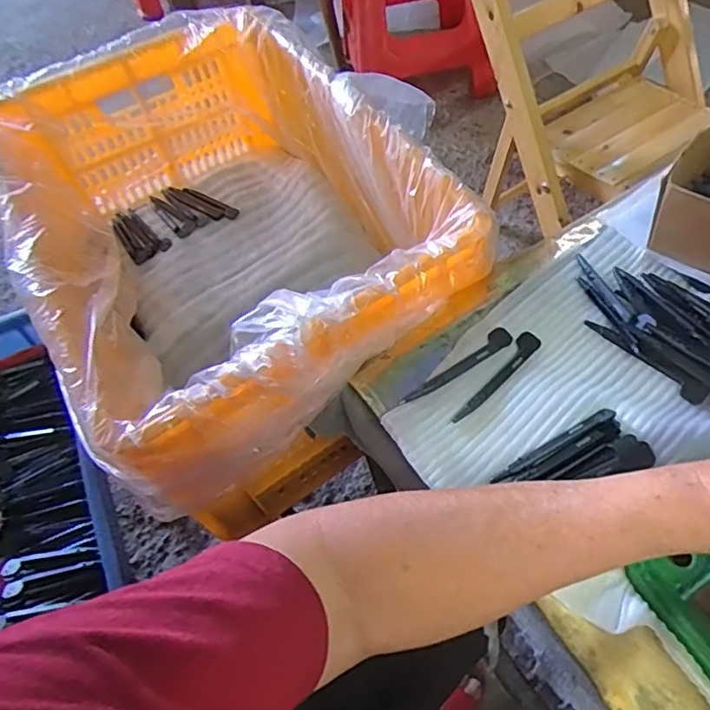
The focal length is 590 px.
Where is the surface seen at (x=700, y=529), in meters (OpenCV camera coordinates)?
(0.161, 0.081, 0.266)

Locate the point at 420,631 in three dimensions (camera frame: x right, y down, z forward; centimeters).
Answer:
(3.3, 13.5, 29.3)

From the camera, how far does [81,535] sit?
60.8 cm

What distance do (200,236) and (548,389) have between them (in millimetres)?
486

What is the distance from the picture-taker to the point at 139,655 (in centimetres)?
21.6

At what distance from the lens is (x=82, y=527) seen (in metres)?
0.610

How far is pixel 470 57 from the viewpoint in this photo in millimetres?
1349

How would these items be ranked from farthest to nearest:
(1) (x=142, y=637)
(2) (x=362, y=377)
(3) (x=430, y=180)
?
(3) (x=430, y=180)
(2) (x=362, y=377)
(1) (x=142, y=637)

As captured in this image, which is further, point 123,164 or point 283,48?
point 123,164

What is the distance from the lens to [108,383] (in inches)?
17.46

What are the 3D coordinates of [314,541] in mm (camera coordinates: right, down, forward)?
(-19, 90, 291)

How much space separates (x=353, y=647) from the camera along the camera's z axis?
0.979ft

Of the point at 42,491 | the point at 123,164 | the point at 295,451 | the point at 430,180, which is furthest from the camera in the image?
the point at 123,164

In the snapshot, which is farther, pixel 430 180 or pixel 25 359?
pixel 25 359

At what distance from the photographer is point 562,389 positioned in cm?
41.7

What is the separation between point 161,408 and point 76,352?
0.269 ft

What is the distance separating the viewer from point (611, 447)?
0.383 m

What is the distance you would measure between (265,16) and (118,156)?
23.6cm

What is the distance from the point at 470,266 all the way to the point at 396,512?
24.4 centimetres

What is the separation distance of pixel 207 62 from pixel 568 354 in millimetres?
534

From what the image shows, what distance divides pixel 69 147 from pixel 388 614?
1.994 ft

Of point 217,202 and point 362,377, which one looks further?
point 217,202

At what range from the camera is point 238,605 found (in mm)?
251
